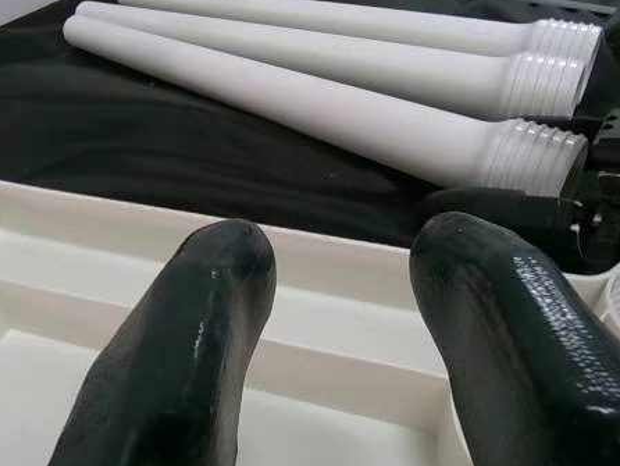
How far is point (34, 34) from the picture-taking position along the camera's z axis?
0.446 metres

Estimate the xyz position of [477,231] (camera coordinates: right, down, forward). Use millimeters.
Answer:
(24, 0, 83)

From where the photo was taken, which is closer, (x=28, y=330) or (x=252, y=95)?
(x=28, y=330)

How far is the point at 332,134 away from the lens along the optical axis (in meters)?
0.326

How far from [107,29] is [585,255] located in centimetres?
36.2

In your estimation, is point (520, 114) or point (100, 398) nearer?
point (100, 398)

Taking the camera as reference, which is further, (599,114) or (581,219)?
(599,114)

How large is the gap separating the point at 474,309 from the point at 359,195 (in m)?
0.223

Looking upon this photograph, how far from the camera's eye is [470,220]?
89mm

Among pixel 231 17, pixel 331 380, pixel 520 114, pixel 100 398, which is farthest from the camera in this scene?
pixel 231 17

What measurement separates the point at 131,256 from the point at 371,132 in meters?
0.147

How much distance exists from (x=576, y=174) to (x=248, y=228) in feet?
0.727

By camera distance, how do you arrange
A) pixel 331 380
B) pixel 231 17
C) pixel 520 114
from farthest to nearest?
pixel 231 17
pixel 520 114
pixel 331 380

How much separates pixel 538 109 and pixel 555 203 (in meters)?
0.077

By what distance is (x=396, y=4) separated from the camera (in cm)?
48.8

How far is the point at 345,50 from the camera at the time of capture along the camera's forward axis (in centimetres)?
36.4

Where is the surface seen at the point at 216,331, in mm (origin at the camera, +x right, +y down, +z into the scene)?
(-11, 11, 65)

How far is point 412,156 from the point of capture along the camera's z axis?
1.000 feet

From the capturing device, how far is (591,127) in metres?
0.279

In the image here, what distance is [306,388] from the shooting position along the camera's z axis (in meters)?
0.201

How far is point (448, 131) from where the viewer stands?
0.297 metres

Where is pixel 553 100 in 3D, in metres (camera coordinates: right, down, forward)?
(0.130, -0.070, 0.300)
